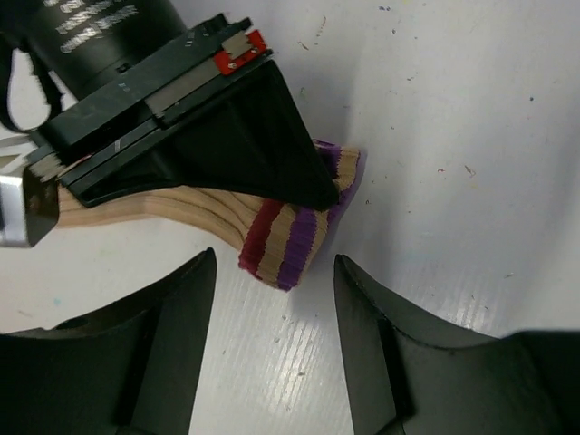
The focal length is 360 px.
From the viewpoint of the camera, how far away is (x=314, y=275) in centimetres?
21.0

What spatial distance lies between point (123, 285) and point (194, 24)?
0.620 feet

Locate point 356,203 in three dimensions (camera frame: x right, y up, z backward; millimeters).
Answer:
(39, 9, -205)

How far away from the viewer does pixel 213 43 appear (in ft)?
0.411

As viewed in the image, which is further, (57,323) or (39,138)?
(57,323)

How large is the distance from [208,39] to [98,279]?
20.0 cm

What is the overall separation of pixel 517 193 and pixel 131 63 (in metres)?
0.189

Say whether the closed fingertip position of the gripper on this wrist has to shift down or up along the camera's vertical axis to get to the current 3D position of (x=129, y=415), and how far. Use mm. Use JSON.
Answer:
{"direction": "down", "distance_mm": 24}

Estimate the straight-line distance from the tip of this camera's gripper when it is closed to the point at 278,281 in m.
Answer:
0.037

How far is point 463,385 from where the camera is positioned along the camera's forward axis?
0.151 ft

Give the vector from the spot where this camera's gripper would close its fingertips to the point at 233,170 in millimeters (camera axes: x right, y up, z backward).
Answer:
(-20, 41, -19)

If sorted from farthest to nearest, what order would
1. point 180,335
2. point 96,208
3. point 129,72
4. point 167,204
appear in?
point 96,208 > point 167,204 > point 129,72 > point 180,335

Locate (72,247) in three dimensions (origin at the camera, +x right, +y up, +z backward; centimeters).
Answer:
(-16.1, -2.1, -26.2)

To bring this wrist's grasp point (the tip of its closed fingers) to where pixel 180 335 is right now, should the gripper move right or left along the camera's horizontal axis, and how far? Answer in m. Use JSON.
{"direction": "left", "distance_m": 0.025}

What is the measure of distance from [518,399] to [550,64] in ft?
0.684

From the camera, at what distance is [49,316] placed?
26.4cm

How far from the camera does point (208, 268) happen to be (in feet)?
0.443

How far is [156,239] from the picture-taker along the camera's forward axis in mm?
242

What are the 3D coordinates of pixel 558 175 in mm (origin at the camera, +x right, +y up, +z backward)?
(136, 22, -177)

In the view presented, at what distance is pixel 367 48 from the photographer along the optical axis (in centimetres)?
20.9

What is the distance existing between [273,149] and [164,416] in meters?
0.118

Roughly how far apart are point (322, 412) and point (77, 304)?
0.618 ft

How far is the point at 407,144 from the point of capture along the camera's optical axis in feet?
0.654

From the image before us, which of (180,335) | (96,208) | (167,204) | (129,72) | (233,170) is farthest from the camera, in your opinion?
(96,208)

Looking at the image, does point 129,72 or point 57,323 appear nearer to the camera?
point 129,72

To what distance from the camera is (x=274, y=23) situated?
22.8 centimetres
